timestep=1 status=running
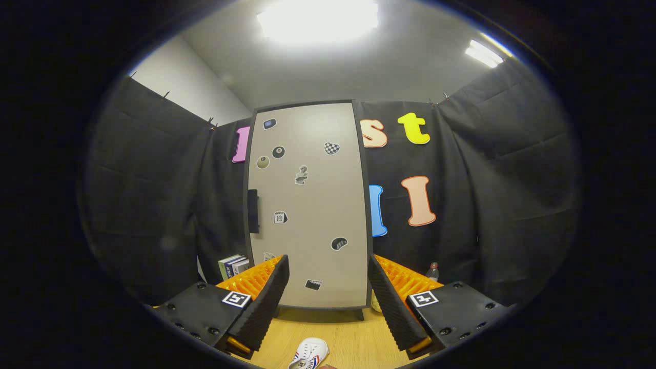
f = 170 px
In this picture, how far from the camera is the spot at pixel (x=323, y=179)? 47.6cm
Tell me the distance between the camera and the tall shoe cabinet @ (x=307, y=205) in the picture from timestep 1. 46.8cm
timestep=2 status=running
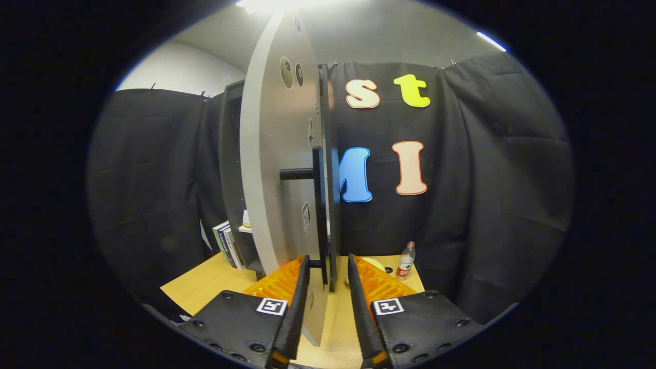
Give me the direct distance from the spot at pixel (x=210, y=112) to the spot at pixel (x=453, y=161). 172.2cm
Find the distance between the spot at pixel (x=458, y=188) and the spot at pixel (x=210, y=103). 191.3cm
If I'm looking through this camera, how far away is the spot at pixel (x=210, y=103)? 95.1cm
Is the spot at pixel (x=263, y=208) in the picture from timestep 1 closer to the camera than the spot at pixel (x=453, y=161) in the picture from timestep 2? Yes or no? yes
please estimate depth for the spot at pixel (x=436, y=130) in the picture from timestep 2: 68.9cm
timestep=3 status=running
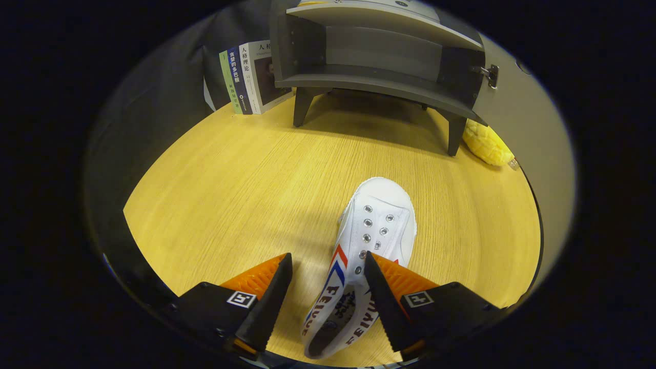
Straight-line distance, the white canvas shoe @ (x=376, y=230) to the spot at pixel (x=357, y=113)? 31.1cm
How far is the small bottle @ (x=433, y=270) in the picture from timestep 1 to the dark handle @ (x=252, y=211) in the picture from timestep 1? 73.0cm
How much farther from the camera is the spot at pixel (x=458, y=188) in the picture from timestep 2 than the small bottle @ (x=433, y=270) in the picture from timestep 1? 15.9cm
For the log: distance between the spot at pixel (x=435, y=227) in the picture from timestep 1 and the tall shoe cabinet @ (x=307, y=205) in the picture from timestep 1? 73.9cm
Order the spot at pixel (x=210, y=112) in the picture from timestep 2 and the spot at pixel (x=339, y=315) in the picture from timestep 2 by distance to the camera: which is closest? the spot at pixel (x=339, y=315) in the picture from timestep 2
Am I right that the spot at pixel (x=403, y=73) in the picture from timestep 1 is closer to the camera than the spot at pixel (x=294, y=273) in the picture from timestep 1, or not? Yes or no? no
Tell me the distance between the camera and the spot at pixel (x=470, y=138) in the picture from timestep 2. 59.2cm
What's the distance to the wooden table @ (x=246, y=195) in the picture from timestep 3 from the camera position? 21.5cm
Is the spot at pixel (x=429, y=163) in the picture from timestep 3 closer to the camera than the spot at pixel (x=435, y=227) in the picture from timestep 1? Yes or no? yes
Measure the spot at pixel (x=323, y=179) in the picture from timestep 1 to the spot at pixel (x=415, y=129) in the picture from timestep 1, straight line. 80.2cm
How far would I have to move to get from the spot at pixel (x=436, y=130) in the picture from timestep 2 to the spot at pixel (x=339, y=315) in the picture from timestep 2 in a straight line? 102.4cm
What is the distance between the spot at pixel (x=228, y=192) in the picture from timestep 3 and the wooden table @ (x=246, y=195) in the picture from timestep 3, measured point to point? 3.3cm
